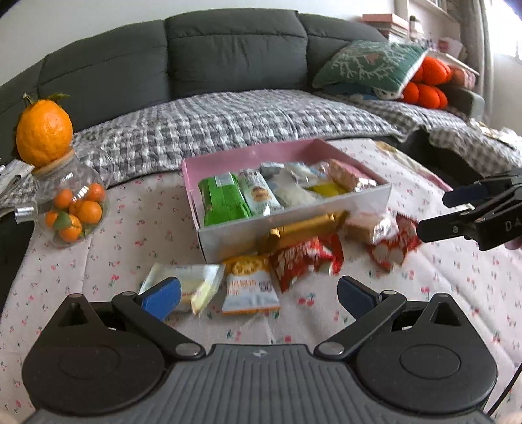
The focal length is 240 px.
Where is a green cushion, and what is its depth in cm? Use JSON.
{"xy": [381, 65], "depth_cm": 62.5}
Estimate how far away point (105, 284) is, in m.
0.236
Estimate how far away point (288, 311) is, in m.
0.204
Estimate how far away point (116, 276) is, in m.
0.245
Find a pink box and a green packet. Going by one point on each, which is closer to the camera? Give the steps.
Pink box: pixel (223, 240), depth ≈ 23.9 cm
Green packet: pixel (223, 202), depth ≈ 26.4 cm
Comparison: 23.9 < 26.4
Closer: pink box
